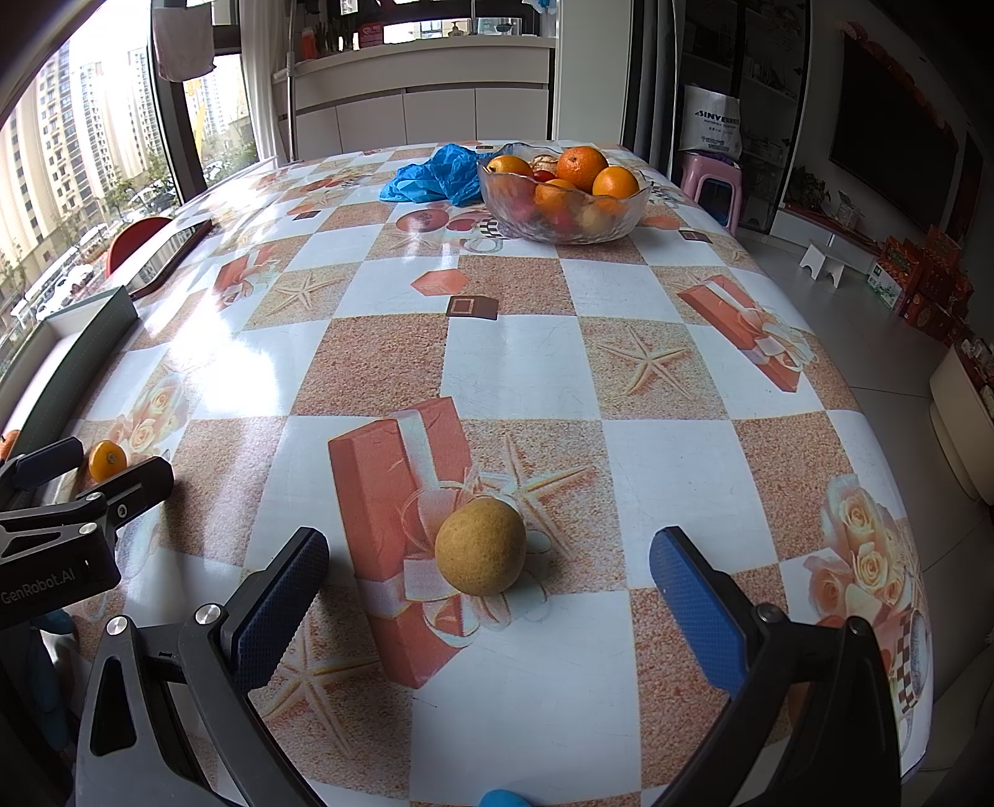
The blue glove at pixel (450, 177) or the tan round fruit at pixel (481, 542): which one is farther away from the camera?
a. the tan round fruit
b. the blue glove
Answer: b
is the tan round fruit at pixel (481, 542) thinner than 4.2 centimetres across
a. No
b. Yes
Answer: b
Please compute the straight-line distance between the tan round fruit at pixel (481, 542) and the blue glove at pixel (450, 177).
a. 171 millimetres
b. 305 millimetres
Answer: b
